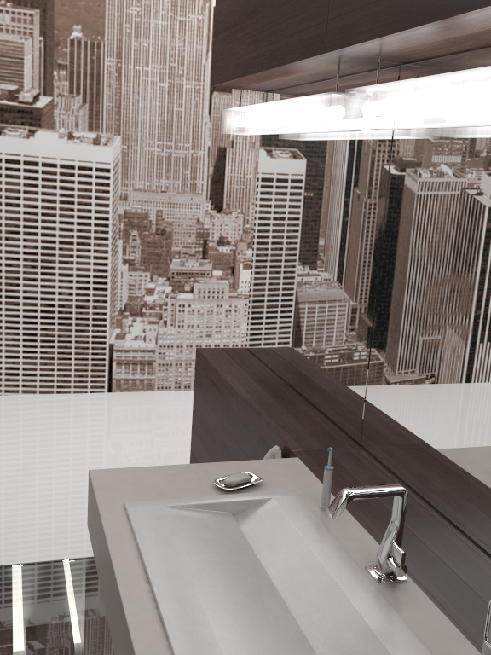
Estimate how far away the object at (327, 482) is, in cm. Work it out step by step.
Endpoints: (330, 446), (324, 511)
True span ≈ 13.0 cm
Span in the image = sqrt((330 - 324)^2 + (511 - 446)^2) = 65 px
Focal length ≈ 760 px
Depth = focal length * true span / span in the image = 760 * 13.0 / 65 = 152.0 cm
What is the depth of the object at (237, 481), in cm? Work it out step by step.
Endpoints: (215, 485), (258, 475)
True span ≈ 9.4 cm
Span in the image = sqrt((258 - 215)^2 + (485 - 475)^2) = 44 px
Depth = focal length * true span / span in the image = 760 * 9.4 / 44 = 162.4 cm
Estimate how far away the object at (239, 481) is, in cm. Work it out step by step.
Endpoints: (223, 482), (252, 477)
True span ≈ 6.2 cm
Span in the image = sqrt((252 - 223)^2 + (482 - 477)^2) = 29 px
Depth = focal length * true span / span in the image = 760 * 6.2 / 29 = 162.5 cm
